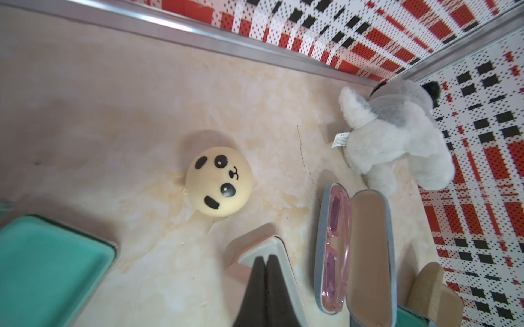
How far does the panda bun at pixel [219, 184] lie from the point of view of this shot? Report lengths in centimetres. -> 17.0 centimetres.
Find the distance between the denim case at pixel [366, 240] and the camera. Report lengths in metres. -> 0.249 metres.
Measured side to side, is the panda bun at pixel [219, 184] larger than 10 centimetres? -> No.
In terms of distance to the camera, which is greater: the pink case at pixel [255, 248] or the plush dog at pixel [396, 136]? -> The plush dog.
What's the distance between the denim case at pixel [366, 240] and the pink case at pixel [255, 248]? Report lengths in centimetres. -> 15.3 centimetres.
